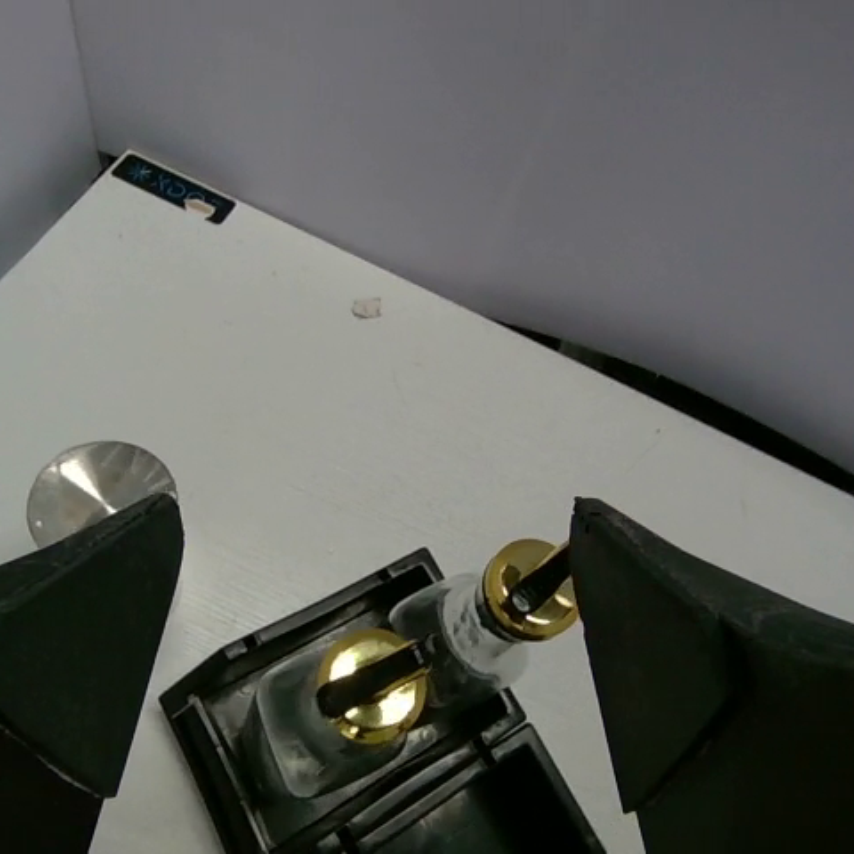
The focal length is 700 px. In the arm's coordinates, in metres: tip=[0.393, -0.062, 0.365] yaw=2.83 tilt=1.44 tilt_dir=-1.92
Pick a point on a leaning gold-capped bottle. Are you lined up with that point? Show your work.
Leaning gold-capped bottle: pixel (529, 593)
Going straight down, the gripper lands at: (273, 675)
Error right in the picture ≈ 0.065 m
Error up in the picture ≈ 0.007 m
Picture right, in the arm's axes = (cos(yaw), sin(yaw)) = (cos(2.83), sin(2.83)) = (-0.952, 0.307)
Picture up, in the arm's axes = (-sin(yaw), cos(yaw)) = (-0.307, -0.952)
Move = error right × picture right + error up × picture up = 0.065 × (-0.952, 0.307) + 0.007 × (-0.307, -0.952) = (-0.064, 0.013) m
Goal = tip + move = (0.393, -0.062) + (-0.064, 0.013) = (0.329, -0.049) m
Length of the move = √((-0.064)² + 0.013²) = 0.065 m
Lined up (within 0.02 m)? 0.065 ≥ 0.02, so no
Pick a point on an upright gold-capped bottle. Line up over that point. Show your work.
Upright gold-capped bottle: pixel (370, 680)
Going straight down, the gripper lands at: (273, 675)
Error right in the picture ≈ 0.016 m
Error up in the picture ≈ -0.021 m
Picture right, in the arm's axes = (cos(yaw), sin(yaw)) = (cos(2.83), sin(2.83)) = (-0.952, 0.307)
Picture up, in the arm's axes = (-sin(yaw), cos(yaw)) = (-0.307, -0.952)
Move = error right × picture right + error up × picture up = 0.016 × (-0.952, 0.307) + (-0.021) × (-0.307, -0.952) = (-0.009, 0.025) m
Goal = tip + move = (0.393, -0.062) + (-0.009, 0.025) = (0.384, -0.037) m
Length of the move = √((-0.009)² + 0.025²) = 0.027 m
Already lined up (within 0.02 m)? 0.027 ≥ 0.02, so no
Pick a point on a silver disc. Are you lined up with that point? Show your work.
Silver disc: pixel (102, 491)
Going straight down, the gripper lands at: (273, 675)
Error right in the picture ≈ -0.087 m
Error up in the picture ≈ 0.088 m
Picture right, in the arm's axes = (cos(yaw), sin(yaw)) = (cos(2.83), sin(2.83)) = (-0.952, 0.307)
Picture up, in the arm's axes = (-sin(yaw), cos(yaw)) = (-0.307, -0.952)
Move = error right × picture right + error up × picture up = -0.087 × (-0.952, 0.307) + 0.088 × (-0.307, -0.952) = (0.056, -0.110) m
Goal = tip + move = (0.393, -0.062) + (0.056, -0.110) = (0.449, -0.172) m
Length of the move = √(0.056² + (-0.110)²) = 0.123 m
Lined up (within 0.02 m)? 0.123 ≥ 0.02, so no
